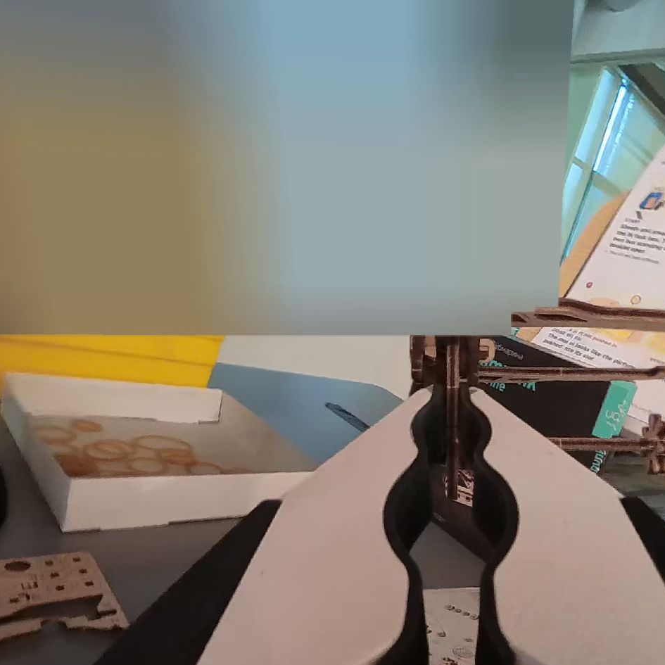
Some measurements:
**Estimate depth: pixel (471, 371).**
13.8 cm.

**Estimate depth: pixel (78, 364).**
53.3 cm.

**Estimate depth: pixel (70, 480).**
33.9 cm.

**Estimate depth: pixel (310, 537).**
8.6 cm.

